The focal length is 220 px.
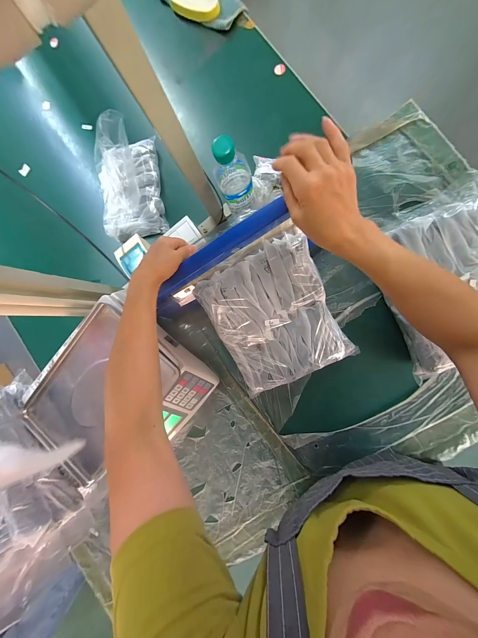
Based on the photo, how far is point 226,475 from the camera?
49.1 centimetres

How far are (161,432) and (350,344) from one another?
1.150ft

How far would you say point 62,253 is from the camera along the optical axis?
910mm

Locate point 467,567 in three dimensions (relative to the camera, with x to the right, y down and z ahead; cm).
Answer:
(15.1, 16.4, 14.7)

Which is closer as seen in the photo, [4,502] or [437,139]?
[4,502]

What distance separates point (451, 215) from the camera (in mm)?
356

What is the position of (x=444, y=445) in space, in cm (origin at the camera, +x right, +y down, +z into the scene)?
(38.9, 24.0, 42.2)

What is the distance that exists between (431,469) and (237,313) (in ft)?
0.980

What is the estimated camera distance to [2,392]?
427mm

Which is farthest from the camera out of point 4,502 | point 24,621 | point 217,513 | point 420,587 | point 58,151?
point 24,621

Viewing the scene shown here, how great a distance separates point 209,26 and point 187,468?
1.065 meters

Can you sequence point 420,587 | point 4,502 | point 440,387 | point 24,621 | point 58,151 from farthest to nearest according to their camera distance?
point 24,621 → point 58,151 → point 440,387 → point 4,502 → point 420,587

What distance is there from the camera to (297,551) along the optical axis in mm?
211

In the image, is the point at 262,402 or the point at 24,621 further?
the point at 24,621

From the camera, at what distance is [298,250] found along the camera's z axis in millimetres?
362

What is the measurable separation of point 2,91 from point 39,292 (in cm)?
62.7

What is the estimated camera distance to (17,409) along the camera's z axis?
16.72 inches

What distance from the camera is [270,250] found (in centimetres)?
35.4

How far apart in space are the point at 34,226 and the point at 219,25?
2.765ft

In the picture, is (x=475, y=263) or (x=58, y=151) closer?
(x=475, y=263)

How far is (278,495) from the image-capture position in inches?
18.70

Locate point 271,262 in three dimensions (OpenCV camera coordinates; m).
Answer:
(0.052, -0.091, 0.358)

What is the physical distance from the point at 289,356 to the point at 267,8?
2.345 metres
